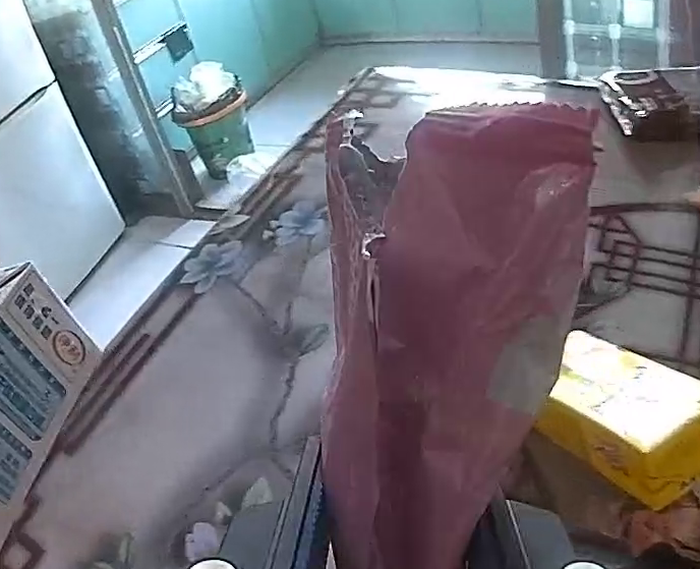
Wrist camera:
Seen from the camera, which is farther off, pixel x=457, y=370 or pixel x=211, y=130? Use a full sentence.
Between pixel x=457, y=370 and pixel x=211, y=130, the object deeper in the scene is pixel x=211, y=130.
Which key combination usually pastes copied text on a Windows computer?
Ctrl+V
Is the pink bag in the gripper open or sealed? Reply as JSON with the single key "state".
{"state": "open"}
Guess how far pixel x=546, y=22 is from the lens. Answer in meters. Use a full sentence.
The camera is separated from pixel x=546, y=22 by 1.105 m.
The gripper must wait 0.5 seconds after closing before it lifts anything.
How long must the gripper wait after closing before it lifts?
0.5 seconds
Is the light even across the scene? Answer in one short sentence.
No, bright light washes out parts of the scene while other areas are in shadow.
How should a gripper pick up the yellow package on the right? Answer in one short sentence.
Hold it by two opposite sides with a gentle grip so the package isn't crushed.
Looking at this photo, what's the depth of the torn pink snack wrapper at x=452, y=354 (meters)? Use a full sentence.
The torn pink snack wrapper at x=452, y=354 is at a depth of 0.086 m.
